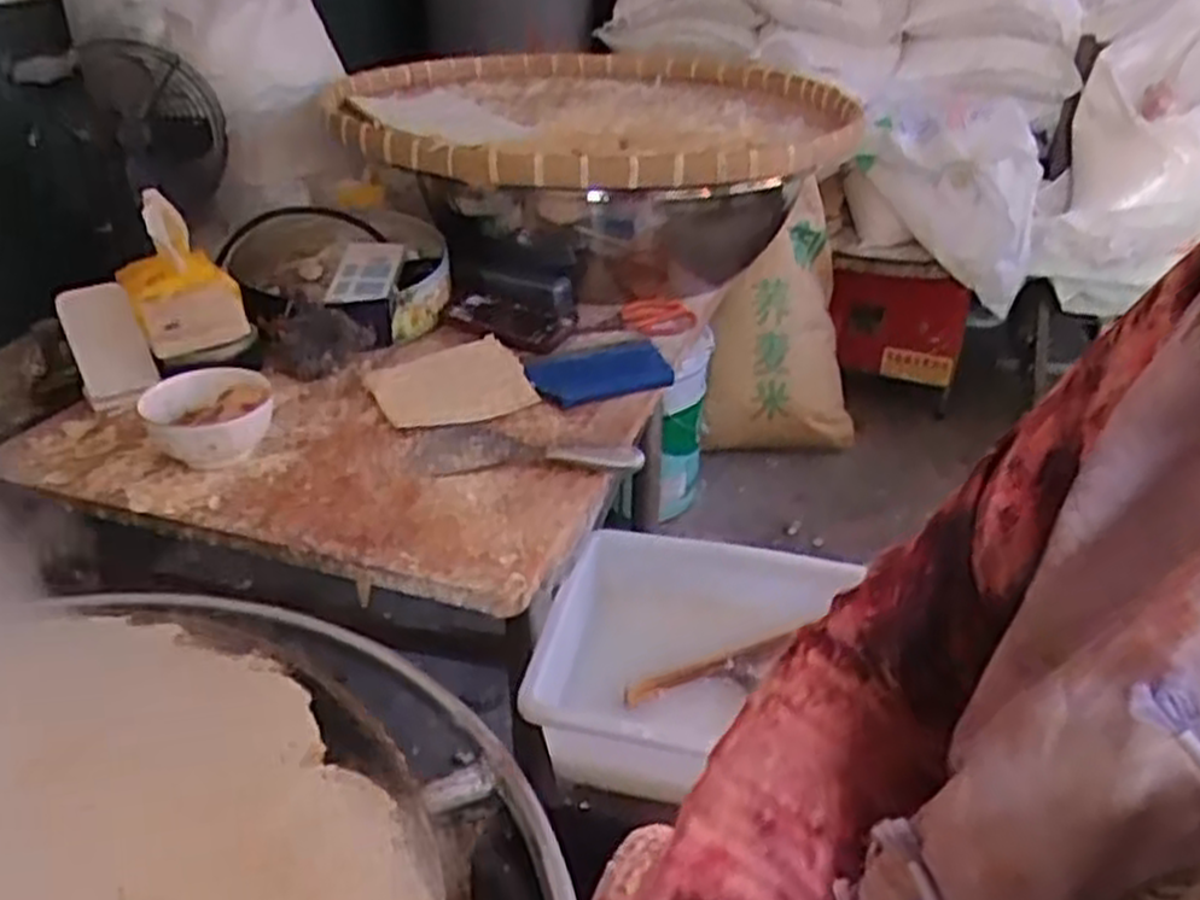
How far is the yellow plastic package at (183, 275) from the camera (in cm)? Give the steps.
Edges: (144, 190), (221, 347)
Real span ≈ 19.4 cm
Span in pixels = √((221 − 144)² + (347 − 190)²) = 175 px
Focal length ≈ 950 px
Depth = focal length × real span / span in pixels = 950 × 19.4 / 175 = 105.3 cm
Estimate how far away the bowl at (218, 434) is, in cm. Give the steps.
Edges: (136, 407), (275, 407)
Real span ≈ 13.3 cm
Span in pixels = 275 − 136 = 139 px
Depth = focal length × real span / span in pixels = 950 × 13.3 / 139 = 90.9 cm
